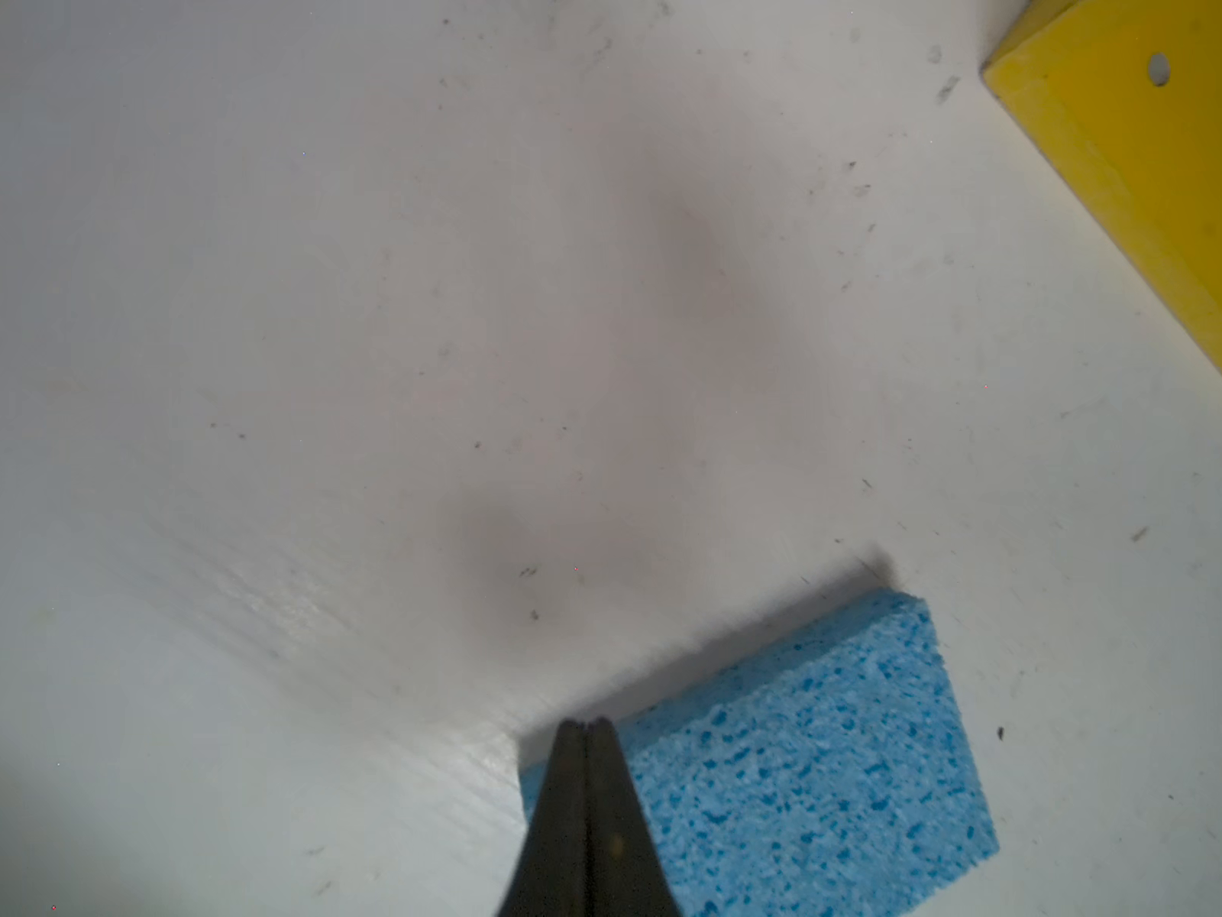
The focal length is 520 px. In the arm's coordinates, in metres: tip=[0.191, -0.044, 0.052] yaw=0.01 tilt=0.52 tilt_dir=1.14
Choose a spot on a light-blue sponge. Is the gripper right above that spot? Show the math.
Light-blue sponge: at (806, 769)
Spot straight below the gripper: (542, 645)
Error right in the picture ≈ 0.069 m
Error up in the picture ≈ -0.032 m
Picture right, in the arm's axes = (cos(yaw), sin(yaw)) = (cos(0.01), sin(0.01)) = (1.000, 0.010)
Picture up, in the arm's axes = (-sin(yaw), cos(yaw)) = (-0.010, 1.000)
Move = error right × picture right + error up × picture up = 0.069 × (1.000, 0.010) + (-0.032) × (-0.010, 1.000) = (0.069, -0.031) m
Goal = tip + move = (0.191, -0.044) + (0.069, -0.031) = (0.260, -0.075) m
Length of the move = √(0.069² + (-0.031)²) = 0.076 m
Lined up (within 0.02 m)? 0.076 ≥ 0.02, so no
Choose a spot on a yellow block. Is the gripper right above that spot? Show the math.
Yellow block: at (1188, 160)
Spot straight below the gripper: (542, 645)
Error right in the picture ≈ 0.213 m
Error up in the picture ≈ 0.138 m
Picture right, in the arm's axes = (cos(yaw), sin(yaw)) = (cos(0.01), sin(0.01)) = (1.000, 0.010)
Picture up, in the arm's axes = (-sin(yaw), cos(yaw)) = (-0.010, 1.000)
Move = error right × picture right + error up × picture up = 0.213 × (1.000, 0.010) + 0.138 × (-0.010, 1.000) = (0.212, 0.140) m
Goal = tip + move = (0.191, -0.044) + (0.212, 0.140) = (0.403, 0.096) m
Length of the move = √(0.212² + 0.140²) = 0.254 m
Lined up (within 0.02 m)? 0.254 ≥ 0.02, so no
